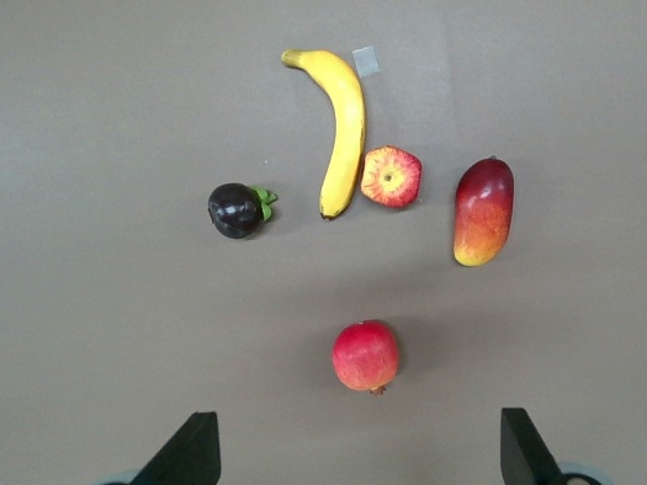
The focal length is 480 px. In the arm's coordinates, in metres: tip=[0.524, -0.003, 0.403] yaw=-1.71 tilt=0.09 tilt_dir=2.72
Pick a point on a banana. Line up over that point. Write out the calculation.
Banana: at (330, 72)
Spot straight below the gripper: (393, 232)
Gap right in the picture ≈ -0.064 m
Gap up in the picture ≈ 0.181 m
Picture right, in the arm's axes = (cos(yaw), sin(yaw)) = (cos(-1.71), sin(-1.71)) = (-0.139, -0.990)
Picture up, in the arm's axes = (-sin(yaw), cos(yaw)) = (0.990, -0.139)
Move = gap right × picture right + gap up × picture up = -0.064 × (-0.139, -0.990) + 0.181 × (0.990, -0.139) = (0.188, 0.038) m
Goal = tip + move = (0.524, -0.003) + (0.188, 0.038) = (0.712, 0.035) m
Distance to move = √(0.188² + 0.038²) = 0.192 m
Lined up to begin with (within 0.02 m)? 0.192 ≥ 0.02, so no
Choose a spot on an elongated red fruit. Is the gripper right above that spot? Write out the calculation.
Elongated red fruit: at (483, 197)
Spot straight below the gripper: (393, 232)
Gap right in the picture ≈ 0.098 m
Gap up in the picture ≈ 0.045 m
Picture right, in the arm's axes = (cos(yaw), sin(yaw)) = (cos(-1.71), sin(-1.71)) = (-0.139, -0.990)
Picture up, in the arm's axes = (-sin(yaw), cos(yaw)) = (0.990, -0.139)
Move = gap right × picture right + gap up × picture up = 0.098 × (-0.139, -0.990) + 0.045 × (0.990, -0.139) = (0.031, -0.103) m
Goal = tip + move = (0.524, -0.003) + (0.031, -0.103) = (0.555, -0.106) m
Distance to move = √(0.031² + (-0.103)²) = 0.108 m
Lined up (within 0.02 m)? 0.108 ≥ 0.02, so no
